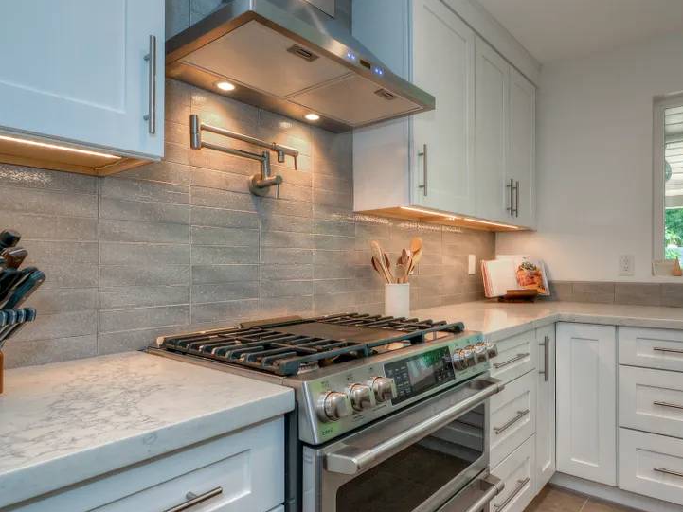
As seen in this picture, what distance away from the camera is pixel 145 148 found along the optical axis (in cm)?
114

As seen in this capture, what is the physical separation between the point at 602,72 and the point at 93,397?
9.58 ft

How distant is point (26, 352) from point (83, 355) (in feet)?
0.39

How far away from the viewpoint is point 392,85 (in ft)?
4.82

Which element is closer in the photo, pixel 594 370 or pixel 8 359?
pixel 8 359

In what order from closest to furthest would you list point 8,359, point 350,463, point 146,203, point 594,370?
point 350,463
point 8,359
point 146,203
point 594,370

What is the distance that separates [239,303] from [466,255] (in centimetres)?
153

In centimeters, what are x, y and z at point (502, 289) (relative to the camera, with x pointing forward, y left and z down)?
(262, -98, 20)

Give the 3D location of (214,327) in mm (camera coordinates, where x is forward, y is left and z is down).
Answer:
(1543, 388, 234)

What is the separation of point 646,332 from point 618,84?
1.54 m

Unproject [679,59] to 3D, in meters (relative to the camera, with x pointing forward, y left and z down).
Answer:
(2.27, -1.86, -1.09)

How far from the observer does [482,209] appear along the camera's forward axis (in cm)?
220

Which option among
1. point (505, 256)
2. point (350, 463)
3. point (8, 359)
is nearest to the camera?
point (350, 463)

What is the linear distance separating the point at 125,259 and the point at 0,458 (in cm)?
78

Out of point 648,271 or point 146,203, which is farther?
point 648,271

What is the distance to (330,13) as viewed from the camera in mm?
1631

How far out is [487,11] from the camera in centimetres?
222

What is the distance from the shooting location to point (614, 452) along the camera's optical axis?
1.87 meters

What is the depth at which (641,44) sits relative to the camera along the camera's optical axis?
240 centimetres

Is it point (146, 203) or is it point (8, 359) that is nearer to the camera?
point (8, 359)

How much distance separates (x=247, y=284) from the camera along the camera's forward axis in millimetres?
1641

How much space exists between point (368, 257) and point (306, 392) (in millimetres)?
1183

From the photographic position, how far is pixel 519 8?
2.18 meters
